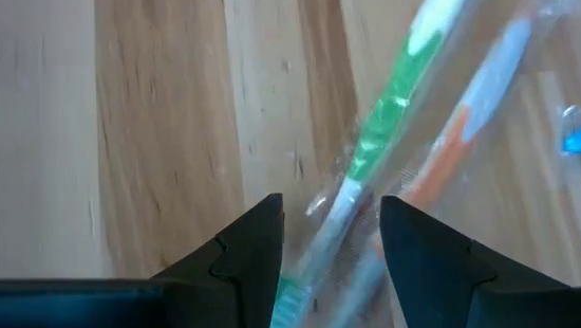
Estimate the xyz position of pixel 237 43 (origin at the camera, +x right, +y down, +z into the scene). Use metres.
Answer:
(-0.019, -0.042, 0.121)

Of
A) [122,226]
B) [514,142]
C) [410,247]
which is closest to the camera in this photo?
[410,247]

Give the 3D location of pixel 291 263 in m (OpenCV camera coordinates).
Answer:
(0.000, 0.032, 0.109)

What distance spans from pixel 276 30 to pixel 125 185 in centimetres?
7.4

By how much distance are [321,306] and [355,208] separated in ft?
0.107

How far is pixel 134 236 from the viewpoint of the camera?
0.106m

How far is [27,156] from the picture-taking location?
10.6 centimetres

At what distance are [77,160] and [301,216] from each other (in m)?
0.072

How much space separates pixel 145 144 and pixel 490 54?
0.438 ft

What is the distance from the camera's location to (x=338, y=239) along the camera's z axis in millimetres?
111

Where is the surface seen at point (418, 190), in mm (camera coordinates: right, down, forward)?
(45, 9, 118)

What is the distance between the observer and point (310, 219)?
4.40 inches

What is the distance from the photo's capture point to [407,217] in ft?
0.287

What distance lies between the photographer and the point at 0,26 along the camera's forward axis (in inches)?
4.42

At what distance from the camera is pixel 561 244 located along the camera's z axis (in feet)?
0.396

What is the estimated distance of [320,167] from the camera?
115mm

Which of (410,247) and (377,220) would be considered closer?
(410,247)

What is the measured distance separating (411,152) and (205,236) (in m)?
0.076

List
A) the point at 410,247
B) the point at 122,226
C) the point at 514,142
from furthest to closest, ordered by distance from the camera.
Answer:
the point at 514,142, the point at 122,226, the point at 410,247

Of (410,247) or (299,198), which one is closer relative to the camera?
(410,247)

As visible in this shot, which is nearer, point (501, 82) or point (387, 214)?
point (387, 214)

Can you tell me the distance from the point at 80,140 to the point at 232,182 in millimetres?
49

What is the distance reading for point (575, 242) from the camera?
121 millimetres
